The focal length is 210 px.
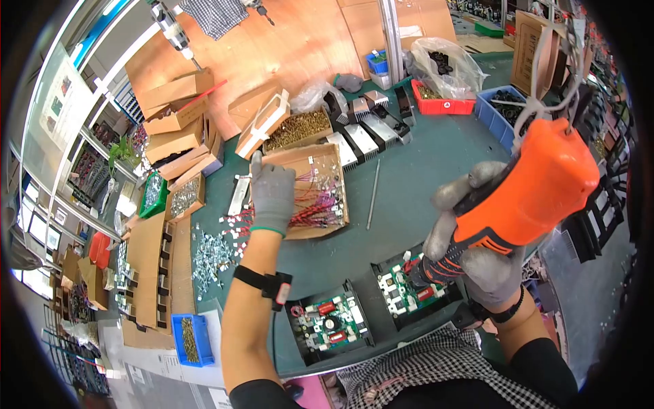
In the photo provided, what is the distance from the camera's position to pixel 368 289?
1.255 feet

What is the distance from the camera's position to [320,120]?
2.092 feet

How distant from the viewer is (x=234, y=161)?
697 mm

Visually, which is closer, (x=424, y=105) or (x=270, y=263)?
(x=270, y=263)

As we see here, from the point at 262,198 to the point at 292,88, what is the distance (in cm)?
59.1

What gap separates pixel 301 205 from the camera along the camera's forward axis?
48.8 centimetres

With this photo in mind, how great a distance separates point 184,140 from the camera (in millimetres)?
546

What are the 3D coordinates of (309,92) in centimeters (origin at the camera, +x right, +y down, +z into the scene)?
(-4.3, -31.9, 59.2)

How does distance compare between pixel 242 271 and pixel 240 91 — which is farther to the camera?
pixel 240 91

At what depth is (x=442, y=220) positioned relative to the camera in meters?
0.145

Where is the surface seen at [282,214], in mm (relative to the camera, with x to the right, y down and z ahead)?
(-68, 29, 340)

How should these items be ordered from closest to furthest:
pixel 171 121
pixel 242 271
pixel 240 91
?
pixel 242 271
pixel 171 121
pixel 240 91

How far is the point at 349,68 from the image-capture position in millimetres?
705

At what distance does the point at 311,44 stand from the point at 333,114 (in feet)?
1.237

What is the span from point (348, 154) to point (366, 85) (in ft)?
1.327

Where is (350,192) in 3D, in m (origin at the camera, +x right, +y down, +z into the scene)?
(0.064, -0.008, 0.506)

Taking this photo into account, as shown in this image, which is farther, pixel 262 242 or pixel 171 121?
pixel 171 121

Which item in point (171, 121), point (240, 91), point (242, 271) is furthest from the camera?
point (240, 91)

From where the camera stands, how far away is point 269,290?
287 mm

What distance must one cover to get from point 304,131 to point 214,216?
0.389m

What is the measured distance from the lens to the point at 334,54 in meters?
0.680

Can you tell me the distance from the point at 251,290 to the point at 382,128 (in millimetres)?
494

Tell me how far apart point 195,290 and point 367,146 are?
0.624 m
